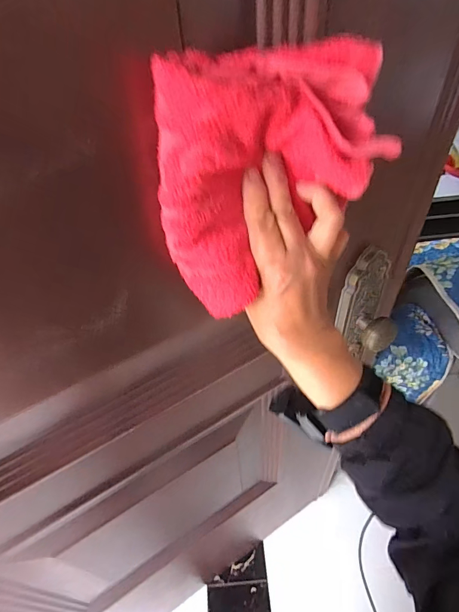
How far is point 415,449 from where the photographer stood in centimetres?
28.1

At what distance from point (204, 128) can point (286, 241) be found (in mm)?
108

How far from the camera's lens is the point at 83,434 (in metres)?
0.367

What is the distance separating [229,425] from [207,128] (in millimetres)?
464

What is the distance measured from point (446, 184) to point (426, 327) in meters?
1.782

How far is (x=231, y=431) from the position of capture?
0.561 m

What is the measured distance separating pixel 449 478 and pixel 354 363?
11.3 centimetres

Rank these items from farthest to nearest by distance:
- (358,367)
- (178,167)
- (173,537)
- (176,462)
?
1. (173,537)
2. (176,462)
3. (358,367)
4. (178,167)

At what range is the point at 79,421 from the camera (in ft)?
1.186

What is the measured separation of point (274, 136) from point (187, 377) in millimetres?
285

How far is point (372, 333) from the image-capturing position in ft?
1.587

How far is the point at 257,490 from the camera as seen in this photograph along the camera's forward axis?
0.818 metres

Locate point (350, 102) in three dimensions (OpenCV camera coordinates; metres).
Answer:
(0.079, -0.133, 0.228)

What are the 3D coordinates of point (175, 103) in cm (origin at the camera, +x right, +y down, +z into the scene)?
(-2.8, -10.6, 18.3)

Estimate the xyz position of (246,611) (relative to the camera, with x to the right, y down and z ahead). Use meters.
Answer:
(0.053, 0.957, 1.091)

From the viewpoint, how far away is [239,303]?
0.857 feet

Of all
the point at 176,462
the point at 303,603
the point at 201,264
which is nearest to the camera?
the point at 201,264

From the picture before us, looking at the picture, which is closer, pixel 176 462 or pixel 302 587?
pixel 176 462

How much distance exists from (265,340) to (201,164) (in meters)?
0.157

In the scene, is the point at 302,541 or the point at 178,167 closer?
the point at 178,167

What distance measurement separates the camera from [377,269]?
1.500 feet

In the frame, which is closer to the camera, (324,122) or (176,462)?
(324,122)

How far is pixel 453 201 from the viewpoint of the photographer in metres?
2.170
